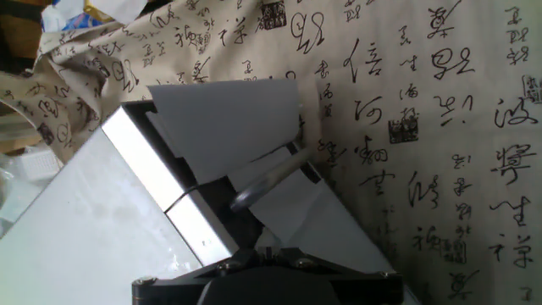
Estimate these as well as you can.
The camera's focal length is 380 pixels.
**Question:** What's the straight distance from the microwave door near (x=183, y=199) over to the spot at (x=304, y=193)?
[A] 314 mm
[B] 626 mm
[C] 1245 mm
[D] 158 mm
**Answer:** D

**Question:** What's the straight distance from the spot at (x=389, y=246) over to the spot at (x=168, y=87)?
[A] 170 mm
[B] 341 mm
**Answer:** B

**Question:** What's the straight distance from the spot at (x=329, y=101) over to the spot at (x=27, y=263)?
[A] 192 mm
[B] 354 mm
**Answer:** B

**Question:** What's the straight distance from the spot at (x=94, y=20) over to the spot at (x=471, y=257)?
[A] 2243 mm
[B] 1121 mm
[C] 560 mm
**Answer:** C

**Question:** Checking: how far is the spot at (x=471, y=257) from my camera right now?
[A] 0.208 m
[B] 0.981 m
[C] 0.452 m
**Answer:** C

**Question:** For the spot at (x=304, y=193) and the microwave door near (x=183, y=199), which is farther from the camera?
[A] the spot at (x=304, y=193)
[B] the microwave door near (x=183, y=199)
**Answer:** A

